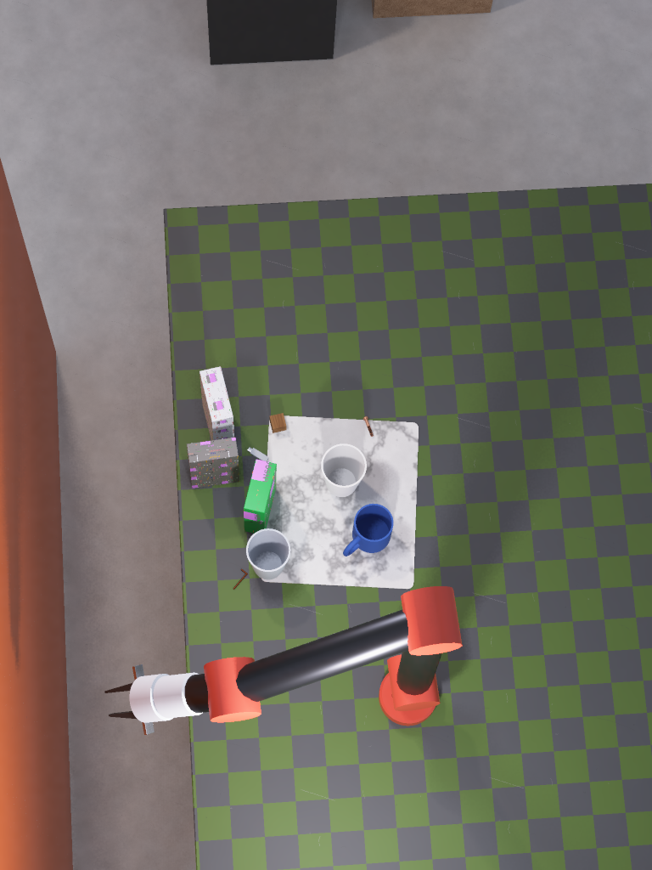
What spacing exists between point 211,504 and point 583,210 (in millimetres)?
903

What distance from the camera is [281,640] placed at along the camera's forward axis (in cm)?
366.3

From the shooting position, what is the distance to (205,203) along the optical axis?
4758 millimetres

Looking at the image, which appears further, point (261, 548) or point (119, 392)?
point (119, 392)

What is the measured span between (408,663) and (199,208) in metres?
1.091

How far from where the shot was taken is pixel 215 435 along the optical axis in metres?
3.657

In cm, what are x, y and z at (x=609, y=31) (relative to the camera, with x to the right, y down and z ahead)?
(67.1, -95.4, 491.7)

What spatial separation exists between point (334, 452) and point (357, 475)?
75 millimetres

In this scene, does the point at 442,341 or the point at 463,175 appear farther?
the point at 463,175

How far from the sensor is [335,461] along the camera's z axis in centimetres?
371.8

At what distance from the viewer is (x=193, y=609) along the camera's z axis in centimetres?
367.4

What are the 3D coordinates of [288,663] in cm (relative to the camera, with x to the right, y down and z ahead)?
(-5.6, 34.0, 308.4)

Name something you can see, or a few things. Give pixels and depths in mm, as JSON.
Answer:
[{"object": "box", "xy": [260, 496], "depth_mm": 3573}]

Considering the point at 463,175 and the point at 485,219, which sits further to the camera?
the point at 463,175

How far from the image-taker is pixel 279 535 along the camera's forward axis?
3.612m

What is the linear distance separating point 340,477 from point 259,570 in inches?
10.29

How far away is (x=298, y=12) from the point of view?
15.238ft

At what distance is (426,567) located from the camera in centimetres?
370.9
